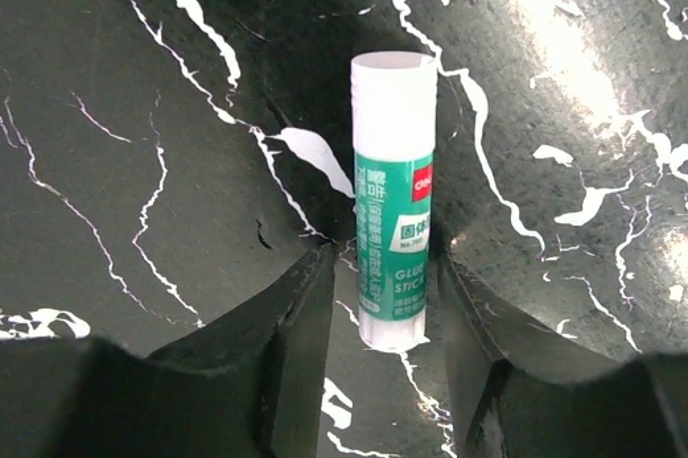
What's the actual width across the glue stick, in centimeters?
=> 1.8 cm.
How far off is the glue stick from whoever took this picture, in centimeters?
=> 11.2 cm.
